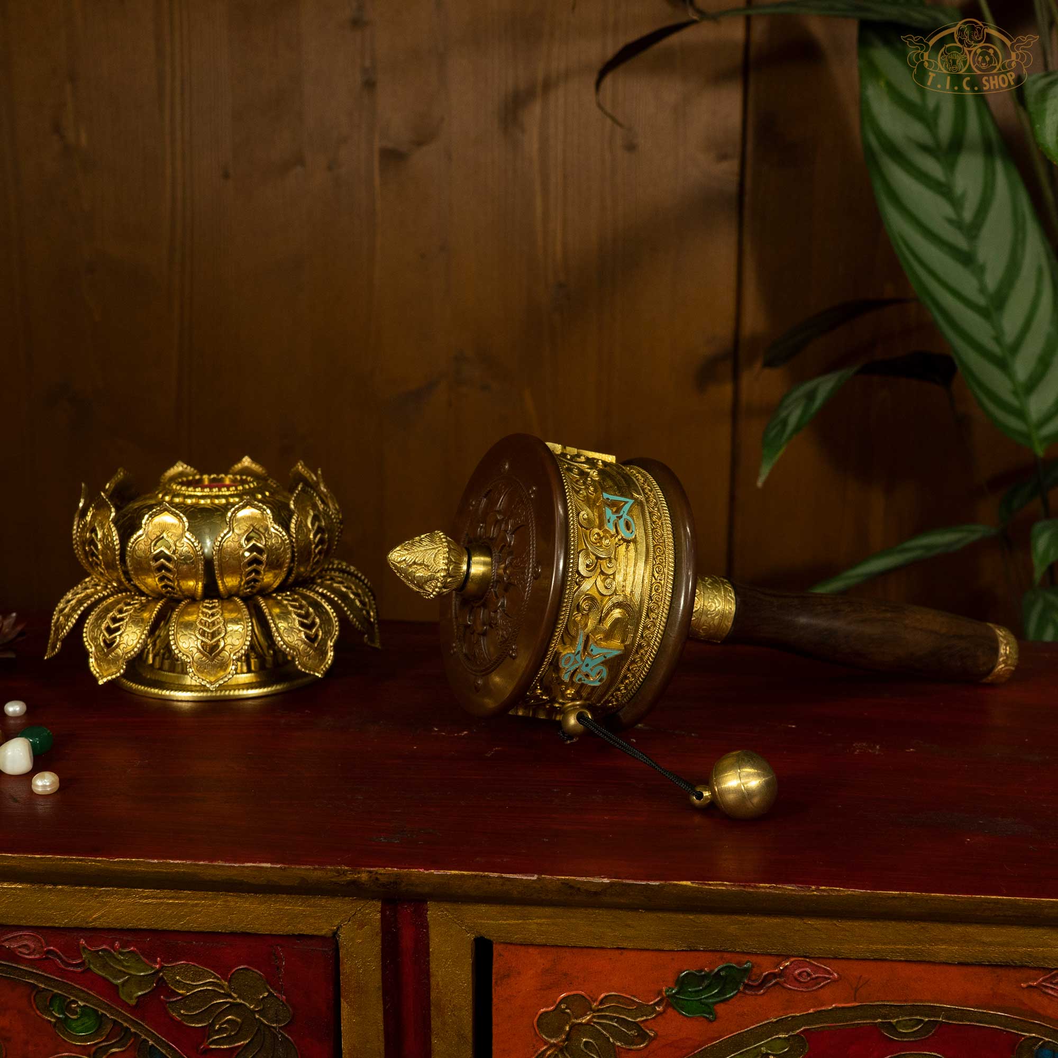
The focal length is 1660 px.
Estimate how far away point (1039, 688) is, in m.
0.623
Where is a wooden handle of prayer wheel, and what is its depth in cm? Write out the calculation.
Position in the image: (856, 630)
Edge pixels: (694, 605), (1014, 656)
Apparent size = sqrt((1014 - 694)**2 + (656 - 605)**2) = 324 px
True size ~ 11.6 cm
Distance = focal length * true size / apparent size = 1660 * 11.6 / 324 = 59.4 cm
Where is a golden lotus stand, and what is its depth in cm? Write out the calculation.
Position in the image: (213, 584)
Edge pixels: (61, 600), (363, 577)
Apparent size = sqrt((363 - 61)**2 + (600 - 577)**2) = 303 px
True size ~ 10.8 cm
Distance = focal length * true size / apparent size = 1660 * 10.8 / 303 = 59.2 cm
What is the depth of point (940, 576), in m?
0.843
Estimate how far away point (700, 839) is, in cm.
50.1
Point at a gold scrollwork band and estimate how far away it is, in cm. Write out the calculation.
Position in the image: (606, 586)
Edge pixels: (589, 704), (625, 465)
Apparent size = sqrt((625 - 589)**2 + (704 - 465)**2) = 242 px
True size ~ 7.8 cm
Distance = focal length * true size / apparent size = 1660 * 7.8 / 242 = 53.5 cm
